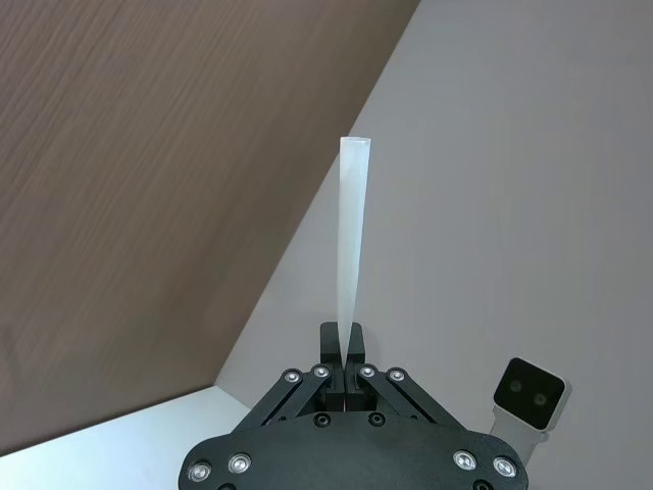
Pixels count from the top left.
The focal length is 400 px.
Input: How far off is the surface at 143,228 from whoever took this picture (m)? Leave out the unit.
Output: 0.429
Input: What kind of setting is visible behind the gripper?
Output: The background consists of a brown wood-grain panel, a plain grey surface and a white surface at the lower left.
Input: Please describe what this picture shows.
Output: A black robotic gripper holds a slender, translucent white object upright in front of a wood-grain panel and a plain grey surface, with a small dark-faced device visible at the lower right.
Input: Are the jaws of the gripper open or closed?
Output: The jaws are closed around a thin white object.
